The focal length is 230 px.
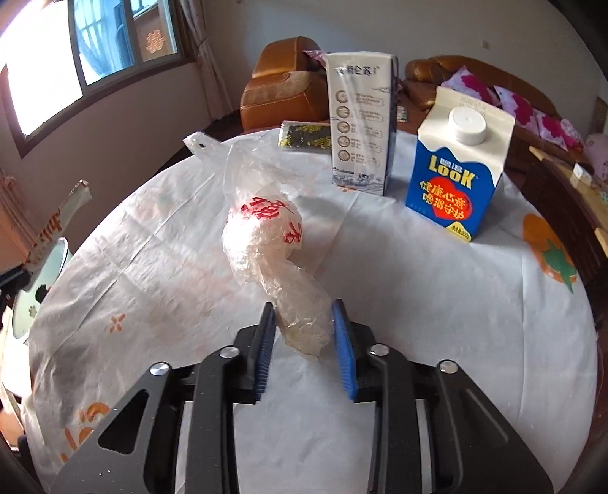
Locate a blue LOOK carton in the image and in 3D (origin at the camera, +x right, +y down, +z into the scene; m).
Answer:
(456,171), at (0.118, -0.059, 0.143)

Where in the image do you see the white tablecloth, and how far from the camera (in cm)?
[418, 304], 13.6 cm

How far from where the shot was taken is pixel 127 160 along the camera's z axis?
1222 millimetres

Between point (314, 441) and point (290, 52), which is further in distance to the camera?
point (290, 52)

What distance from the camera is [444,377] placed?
0.056 m

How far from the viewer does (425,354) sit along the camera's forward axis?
4.48 inches

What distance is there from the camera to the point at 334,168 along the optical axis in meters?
0.219

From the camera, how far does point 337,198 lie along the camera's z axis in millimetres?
214

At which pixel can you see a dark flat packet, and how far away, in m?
[304, 137], 0.272 m

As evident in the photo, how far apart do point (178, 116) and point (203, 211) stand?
2.057 m

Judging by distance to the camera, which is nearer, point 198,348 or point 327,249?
point 198,348

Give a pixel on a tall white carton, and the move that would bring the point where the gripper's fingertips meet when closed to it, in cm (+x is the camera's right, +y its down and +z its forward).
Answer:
(361,122), offset (4.9, -14.2, 4.1)

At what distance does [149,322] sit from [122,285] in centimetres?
6.0

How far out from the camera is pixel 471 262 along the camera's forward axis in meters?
0.150

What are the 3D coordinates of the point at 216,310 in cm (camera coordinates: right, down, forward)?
(-5.8, 4.2, 15.0)

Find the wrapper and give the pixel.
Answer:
(57, 220)

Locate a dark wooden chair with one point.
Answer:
[570, 213]

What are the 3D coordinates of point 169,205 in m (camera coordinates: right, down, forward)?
(-0.152, -0.051, 0.237)

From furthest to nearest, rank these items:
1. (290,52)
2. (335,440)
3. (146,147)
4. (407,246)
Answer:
(146,147), (290,52), (407,246), (335,440)

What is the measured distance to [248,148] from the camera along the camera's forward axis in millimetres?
295

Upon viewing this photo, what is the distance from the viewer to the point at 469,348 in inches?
4.28

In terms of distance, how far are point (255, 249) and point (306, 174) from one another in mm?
153
